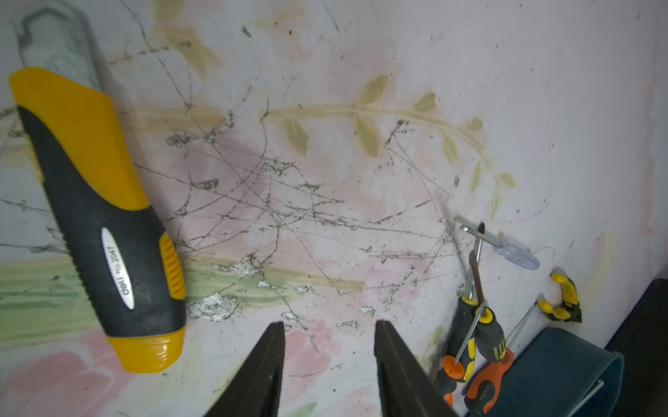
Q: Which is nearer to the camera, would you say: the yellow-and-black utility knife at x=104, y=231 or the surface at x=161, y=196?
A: The yellow-and-black utility knife at x=104, y=231 is closer.
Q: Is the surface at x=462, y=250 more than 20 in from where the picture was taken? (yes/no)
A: no
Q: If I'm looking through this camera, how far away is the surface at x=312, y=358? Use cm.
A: It's about 19.0 cm away.
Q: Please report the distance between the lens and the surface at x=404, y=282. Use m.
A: About 0.209 m.
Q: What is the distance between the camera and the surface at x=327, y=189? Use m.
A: It's roughly 0.160 m from the lens.
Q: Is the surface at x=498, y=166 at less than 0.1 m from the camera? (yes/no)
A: no
